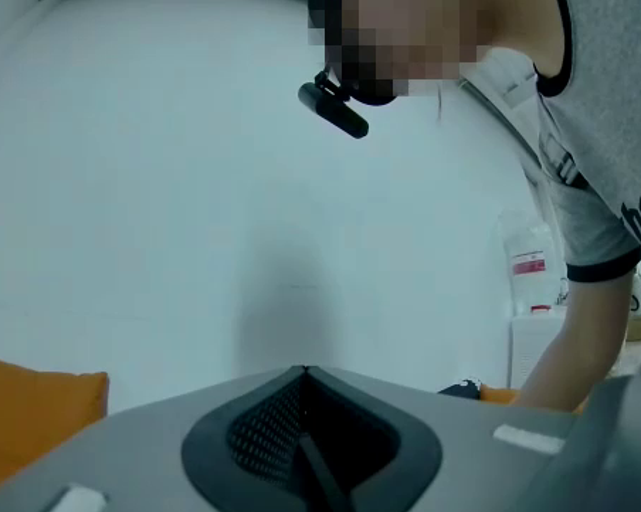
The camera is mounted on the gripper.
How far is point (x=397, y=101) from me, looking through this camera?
0.877 meters.

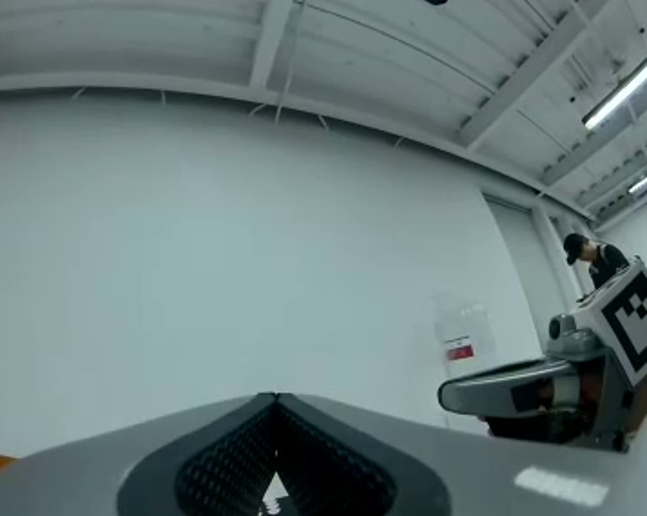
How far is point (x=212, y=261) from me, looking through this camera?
1.080 meters.

